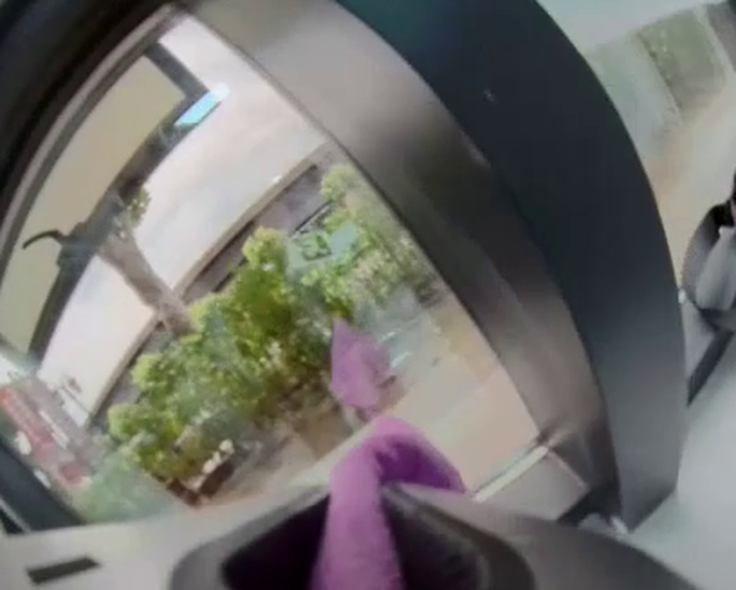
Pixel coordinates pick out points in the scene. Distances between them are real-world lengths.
The Euclidean distance from the spot at (x=349, y=493) to the spot at (x=406, y=567) measures 0.036 meters.
The spot at (x=406, y=567) has a depth from the camera of 0.067 meters.
The photo places the spot at (x=267, y=531) at a depth of 0.051 meters.
Between the spot at (x=201, y=522) and the spot at (x=349, y=493), the more distant from the lens is the spot at (x=349, y=493).
From the camera's viewpoint, the farther of the spot at (x=316, y=558) and the spot at (x=257, y=558) is the spot at (x=316, y=558).
The spot at (x=284, y=515) and the spot at (x=267, y=531) are 0.010 meters apart.
